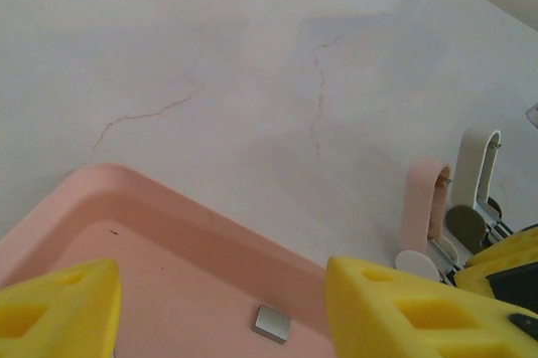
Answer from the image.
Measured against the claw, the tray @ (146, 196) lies left.
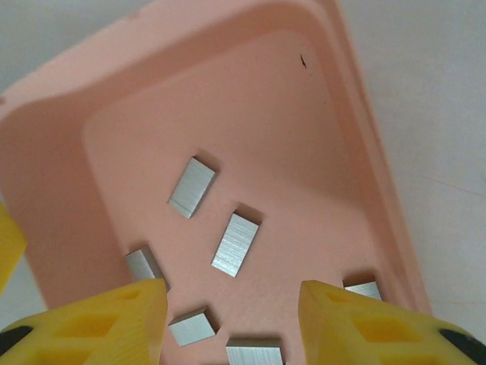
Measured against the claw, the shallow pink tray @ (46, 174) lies left.
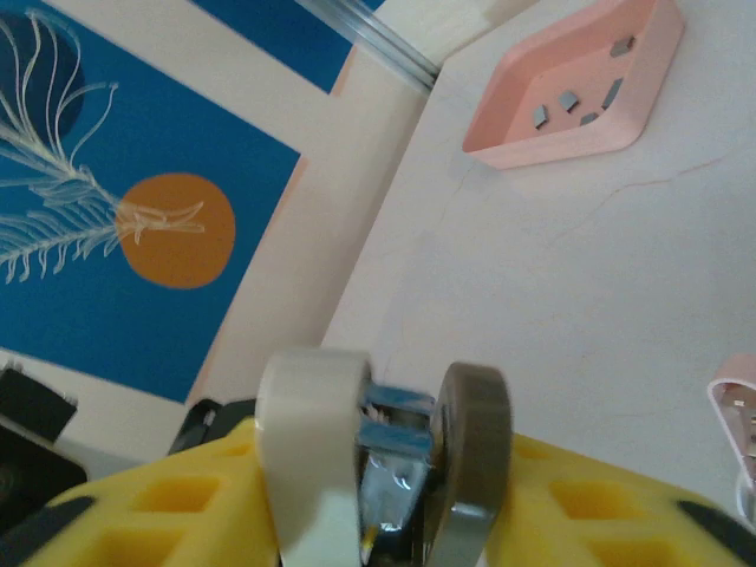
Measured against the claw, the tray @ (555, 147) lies right.
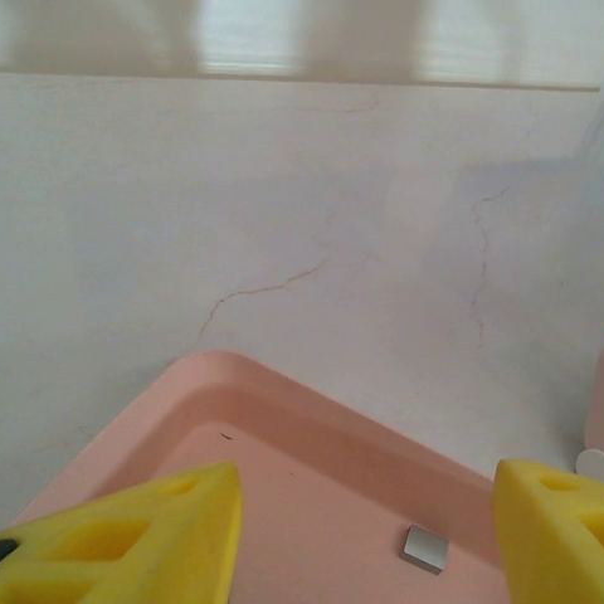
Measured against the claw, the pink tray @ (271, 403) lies left.
